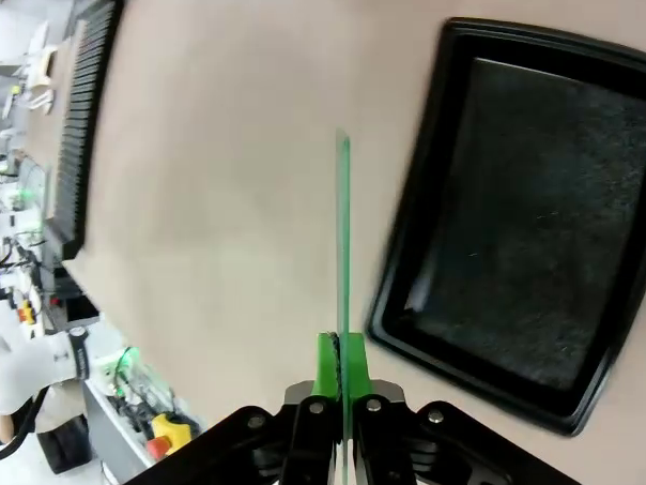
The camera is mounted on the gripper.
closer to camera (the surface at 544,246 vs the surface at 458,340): The surface at 544,246
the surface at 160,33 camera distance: 413mm
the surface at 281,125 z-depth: 290mm
